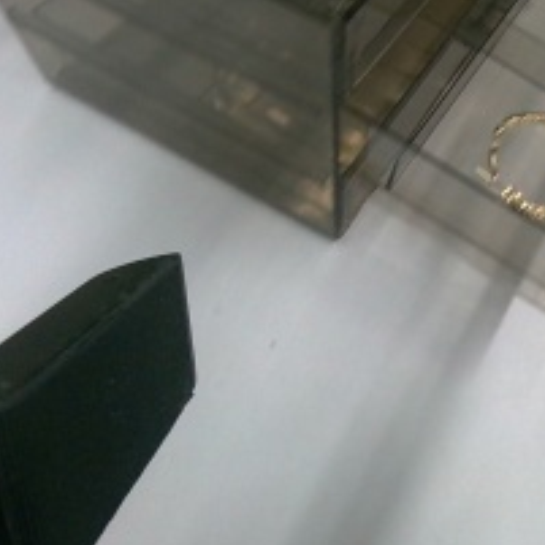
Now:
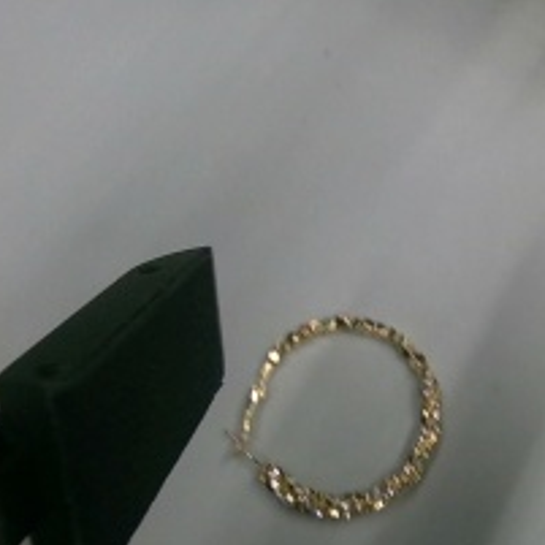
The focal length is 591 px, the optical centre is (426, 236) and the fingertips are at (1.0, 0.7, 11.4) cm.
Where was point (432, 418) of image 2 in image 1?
out of view
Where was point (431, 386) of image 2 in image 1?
out of view
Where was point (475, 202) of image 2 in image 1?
[401, 485]
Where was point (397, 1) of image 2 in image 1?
[336, 283]
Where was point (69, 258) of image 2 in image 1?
out of view
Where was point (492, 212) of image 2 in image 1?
[415, 495]
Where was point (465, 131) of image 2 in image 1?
[392, 412]
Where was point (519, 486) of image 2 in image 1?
out of view
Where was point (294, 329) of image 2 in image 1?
out of view
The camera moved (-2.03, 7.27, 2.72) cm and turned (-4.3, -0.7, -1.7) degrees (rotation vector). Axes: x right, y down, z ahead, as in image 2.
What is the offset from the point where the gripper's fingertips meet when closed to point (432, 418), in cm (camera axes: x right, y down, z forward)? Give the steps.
In image 1: out of view, so can't triangulate
Estimated depth ~ 13.6 cm
Right of the camera = (x - centre x) * depth / focal length = (432 - 426) * 13.6 / 591 = 0.1 cm
Down from the camera = (y - centre y) * depth / focal length = (418 - 236) * 13.6 / 591 = 4.2 cm
Offset = (right, down, depth) - fingertips = (0.1, 4.2, 13.6) - (1.0, 0.7, 11.4) = (-0.9, 3.5, 2.2) cm
Between the fingers? no
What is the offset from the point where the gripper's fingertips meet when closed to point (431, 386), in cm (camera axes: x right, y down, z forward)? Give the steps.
In image 1: out of view, so can't triangulate
Estimated depth ~ 13.9 cm
Right of the camera = (x - centre x) * depth / focal length = (431 - 426) * 13.9 / 591 = 0.1 cm
Down from the camera = (y - centre y) * depth / focal length = (386 - 236) * 13.9 / 591 = 3.5 cm
Offset = (right, down, depth) - fingertips = (0.1, 3.5, 13.9) - (1.0, 0.7, 11.4) = (-0.9, 2.8, 2.5) cm
Between the fingers? no
